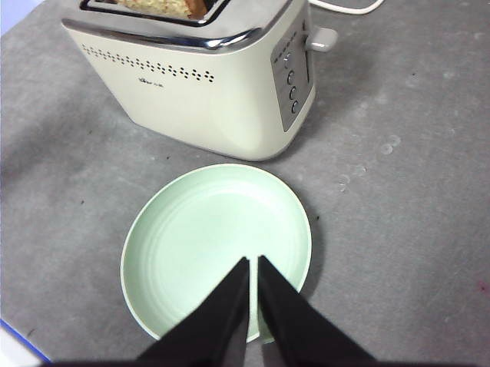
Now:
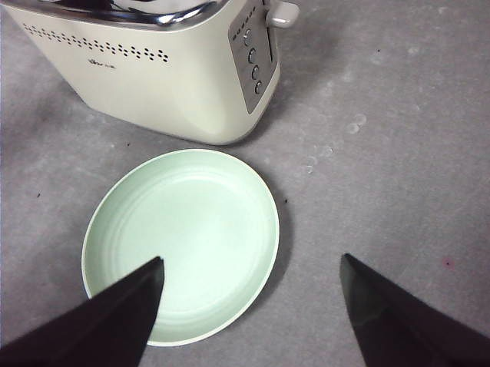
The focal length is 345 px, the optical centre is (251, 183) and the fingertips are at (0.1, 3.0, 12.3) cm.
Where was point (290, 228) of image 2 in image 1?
[321, 244]
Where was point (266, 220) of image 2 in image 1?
[298, 236]
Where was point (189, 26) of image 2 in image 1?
[235, 50]
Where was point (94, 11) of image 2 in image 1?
[149, 35]
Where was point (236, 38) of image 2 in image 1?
[278, 61]
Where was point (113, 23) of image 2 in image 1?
[165, 46]
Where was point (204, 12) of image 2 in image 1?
[250, 37]
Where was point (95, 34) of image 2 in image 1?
[148, 55]
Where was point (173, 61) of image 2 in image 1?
[218, 81]
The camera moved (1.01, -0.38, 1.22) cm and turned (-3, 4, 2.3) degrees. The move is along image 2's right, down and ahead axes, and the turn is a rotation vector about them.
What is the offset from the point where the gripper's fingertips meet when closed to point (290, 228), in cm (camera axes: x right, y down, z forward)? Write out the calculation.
In image 1: (321, 244)
Lens distortion: small
Without the rotation = (321, 244) rotated by (3, -4, -2.3) degrees = (298, 223)
Disparity in x = 298 - 290 = 8 px, too small to triangulate
Depth by eye: about 35.4 cm
Right of the camera = (x - centre x) * depth / focal length = (290 - 251) * 35.4 / 345 = 4.0 cm
Down from the camera = (y - centre y) * depth / focal length = (228 - 183) * 35.4 / 345 = 4.6 cm
Offset = (right, down, depth) - fingertips = (4.0, 4.6, 35.4) - (0.1, 3.0, 12.3) = (3.9, 1.6, 23.1) cm
If I closed now, would that point be between the fingertips? no
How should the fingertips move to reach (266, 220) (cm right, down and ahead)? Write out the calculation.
In image 1: (298, 236)
Lens distortion: small
Without the rotation = (298, 236) rotated by (3, -4, -2.3) degrees = (275, 216)
Disparity in x = 275 - 266 = 9 px, too small to triangulate
Depth by eye: about 34.8 cm
Right of the camera = (x - centre x) * depth / focal length = (266 - 251) * 34.8 / 345 = 1.5 cm
Down from the camera = (y - centre y) * depth / focal length = (220 - 183) * 34.8 / 345 = 3.7 cm
Offset = (right, down, depth) - fingertips = (1.5, 3.7, 34.8) - (0.1, 3.0, 12.3) = (1.4, 0.7, 22.5) cm
If I closed now, would that point be between the fingertips? no
